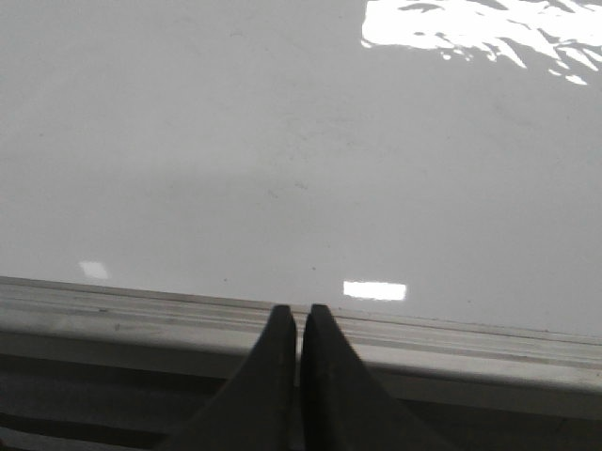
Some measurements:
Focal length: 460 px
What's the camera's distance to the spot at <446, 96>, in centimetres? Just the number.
18.7
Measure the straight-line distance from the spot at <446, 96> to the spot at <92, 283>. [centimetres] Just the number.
16.2
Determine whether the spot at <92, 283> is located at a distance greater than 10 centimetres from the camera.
Yep.
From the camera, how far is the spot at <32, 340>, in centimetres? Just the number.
18.6
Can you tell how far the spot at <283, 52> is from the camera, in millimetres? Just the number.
193
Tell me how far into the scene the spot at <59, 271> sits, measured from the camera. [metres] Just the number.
0.191
